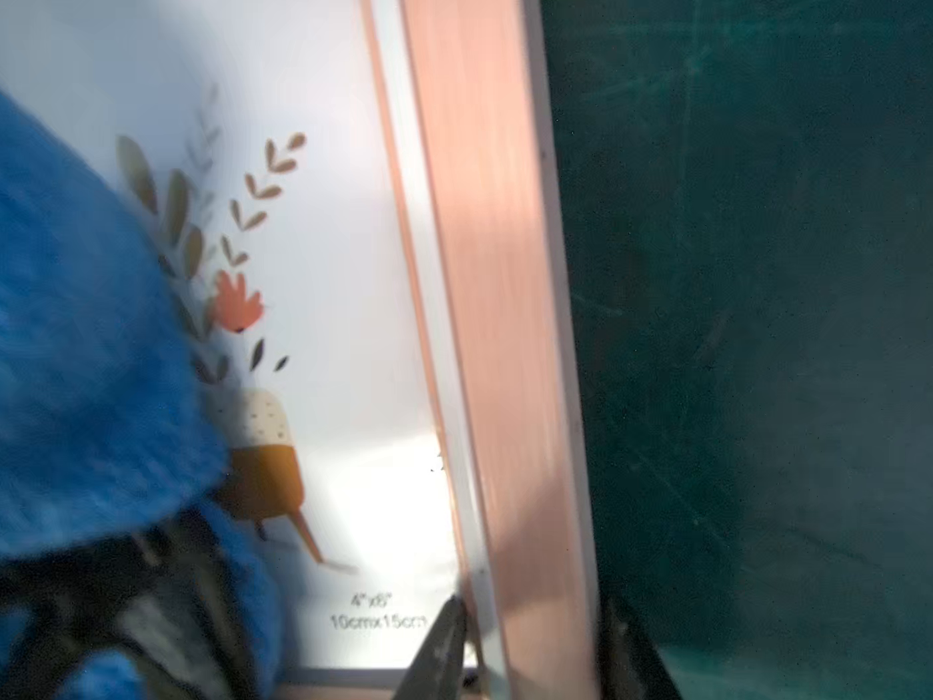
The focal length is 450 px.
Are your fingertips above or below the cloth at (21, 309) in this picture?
below
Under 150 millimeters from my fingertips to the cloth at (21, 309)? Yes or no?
yes
